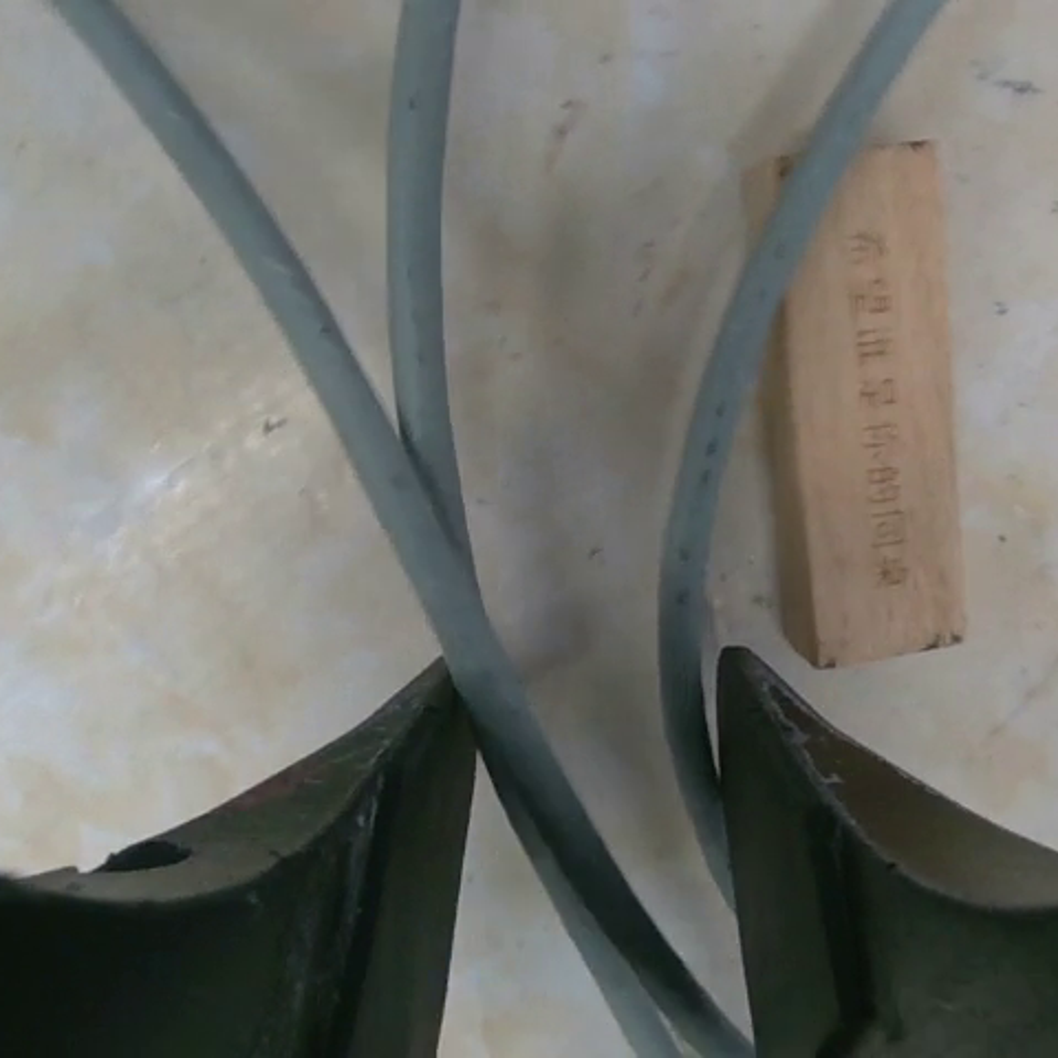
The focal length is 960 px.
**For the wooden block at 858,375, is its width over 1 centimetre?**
yes

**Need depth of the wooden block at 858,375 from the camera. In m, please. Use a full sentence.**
The depth of the wooden block at 858,375 is 0.139 metres.

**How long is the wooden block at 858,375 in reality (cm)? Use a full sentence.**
Physically, the wooden block at 858,375 is about 7.1 centimetres in length.

